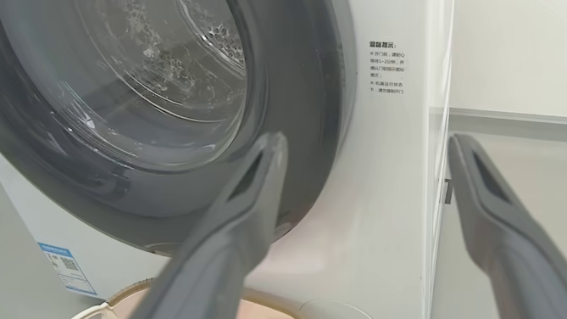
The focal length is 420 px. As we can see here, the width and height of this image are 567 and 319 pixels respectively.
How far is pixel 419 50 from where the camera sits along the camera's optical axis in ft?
1.006

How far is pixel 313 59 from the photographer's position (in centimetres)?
29.6

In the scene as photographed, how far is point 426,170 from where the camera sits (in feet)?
1.192

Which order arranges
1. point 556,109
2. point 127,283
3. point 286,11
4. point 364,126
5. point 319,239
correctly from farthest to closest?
point 556,109
point 127,283
point 319,239
point 364,126
point 286,11

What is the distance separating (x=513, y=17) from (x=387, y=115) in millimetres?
718

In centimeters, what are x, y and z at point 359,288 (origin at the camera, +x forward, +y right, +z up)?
(47.8, 8.6, -15.0)

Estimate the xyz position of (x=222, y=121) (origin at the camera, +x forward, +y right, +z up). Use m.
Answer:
(0.448, -0.064, 0.038)

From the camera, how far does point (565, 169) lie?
87.9 cm

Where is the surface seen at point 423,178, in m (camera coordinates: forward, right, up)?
(0.366, 0.125, -0.019)

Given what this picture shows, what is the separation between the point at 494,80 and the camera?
949 mm

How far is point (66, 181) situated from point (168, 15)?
0.218 m

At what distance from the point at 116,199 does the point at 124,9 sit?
20.1 centimetres

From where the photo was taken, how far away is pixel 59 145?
489 millimetres

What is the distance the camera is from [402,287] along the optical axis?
0.453m

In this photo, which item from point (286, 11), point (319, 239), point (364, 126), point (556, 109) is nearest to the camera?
point (286, 11)

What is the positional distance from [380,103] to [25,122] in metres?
0.375

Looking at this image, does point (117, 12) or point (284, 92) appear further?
point (117, 12)

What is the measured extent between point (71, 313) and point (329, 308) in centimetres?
45.9

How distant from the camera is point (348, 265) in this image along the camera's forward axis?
46.1 cm

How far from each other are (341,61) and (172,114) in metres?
0.241

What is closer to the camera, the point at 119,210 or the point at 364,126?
the point at 364,126

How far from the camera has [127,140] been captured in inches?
19.89

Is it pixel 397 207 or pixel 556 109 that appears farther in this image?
pixel 556 109
